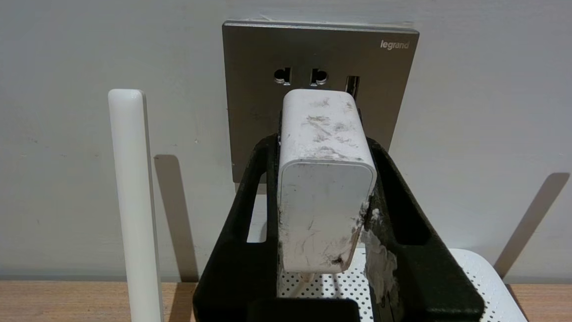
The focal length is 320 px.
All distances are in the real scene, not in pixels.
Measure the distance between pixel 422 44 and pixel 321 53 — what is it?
0.166 ft

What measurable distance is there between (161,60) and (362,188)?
116 mm

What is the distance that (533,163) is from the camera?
0.642 feet

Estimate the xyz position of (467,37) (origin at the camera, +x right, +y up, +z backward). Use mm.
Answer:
(88, 60, -154)

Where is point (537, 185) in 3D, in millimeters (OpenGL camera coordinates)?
(163, -16, -205)

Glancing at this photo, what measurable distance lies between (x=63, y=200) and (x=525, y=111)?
0.910ft

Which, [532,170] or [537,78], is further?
[532,170]

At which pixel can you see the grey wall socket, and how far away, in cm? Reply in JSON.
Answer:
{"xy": [265, 106], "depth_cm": 16.3}

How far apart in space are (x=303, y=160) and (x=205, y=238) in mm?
150

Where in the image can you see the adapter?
(325, 184)

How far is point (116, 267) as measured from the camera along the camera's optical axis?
0.772ft

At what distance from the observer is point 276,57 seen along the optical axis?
0.490ft

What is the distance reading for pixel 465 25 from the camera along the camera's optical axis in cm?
15.1

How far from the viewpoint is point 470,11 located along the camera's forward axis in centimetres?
14.8

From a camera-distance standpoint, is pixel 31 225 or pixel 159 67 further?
pixel 31 225

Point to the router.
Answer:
[487, 294]

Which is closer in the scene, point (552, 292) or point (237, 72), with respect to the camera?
point (237, 72)

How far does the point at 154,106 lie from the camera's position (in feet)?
0.556

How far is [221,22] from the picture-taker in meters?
0.148

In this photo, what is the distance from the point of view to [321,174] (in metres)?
0.097
